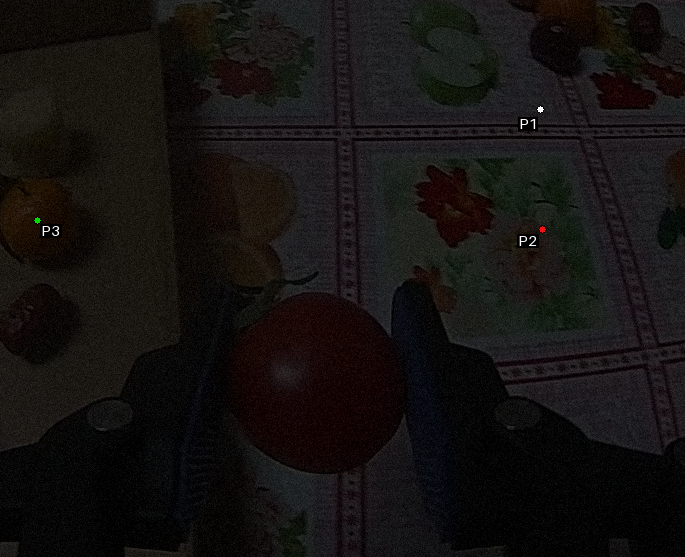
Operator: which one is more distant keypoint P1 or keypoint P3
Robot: keypoint P1
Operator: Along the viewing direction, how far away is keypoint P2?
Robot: 0.257 meters
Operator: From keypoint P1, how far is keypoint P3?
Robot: 0.242 meters
